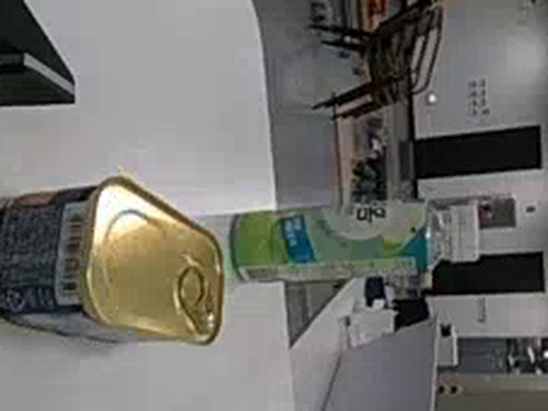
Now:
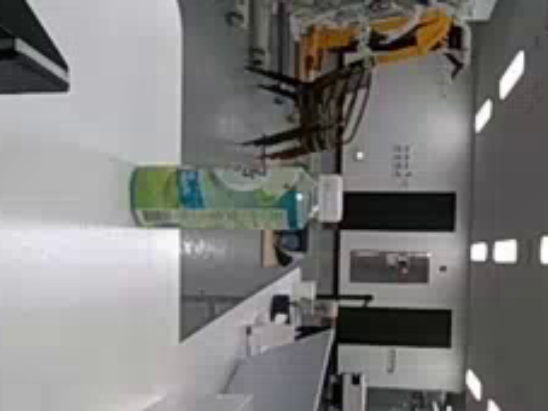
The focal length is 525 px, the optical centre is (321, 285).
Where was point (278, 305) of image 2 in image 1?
[373, 289]
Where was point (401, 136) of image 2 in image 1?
[476, 70]
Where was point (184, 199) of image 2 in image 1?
[292, 253]
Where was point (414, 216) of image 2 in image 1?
[495, 156]
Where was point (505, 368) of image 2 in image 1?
out of view
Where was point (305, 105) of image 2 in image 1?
[373, 56]
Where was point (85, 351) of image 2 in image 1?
out of view
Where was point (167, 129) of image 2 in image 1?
[258, 156]
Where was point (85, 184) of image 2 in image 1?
hidden
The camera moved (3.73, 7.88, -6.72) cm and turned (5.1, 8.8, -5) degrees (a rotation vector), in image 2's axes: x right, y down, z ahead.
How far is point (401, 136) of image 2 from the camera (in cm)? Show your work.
Match in image 1: (476, 70)
Lens distortion: small
Without the rotation = (476, 70) rotated by (-5.1, -8.8, 5) degrees = (403, 139)
Parallax in y = 139 - 136 = 3 px, too small to triangulate
Depth by eye ≈ 1111.1 cm
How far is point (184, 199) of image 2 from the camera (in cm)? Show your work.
Match in image 1: (292, 253)
Lens distortion: small
Without the rotation = (292, 253) rotated by (-5.1, -8.8, 5) degrees = (211, 294)
Parallax in y = 294 - 199 = 95 px
Pixels from centre = 294 - 285 = 9 px
Depth = (focal length · move down - pixels from centre · move ahead) / parallax = (525 · 7.88 - 9 · (-6.72)) / 95 = (4137 - (-60.48)) / 95 = 4197.48 / 95 = 44.2 cm
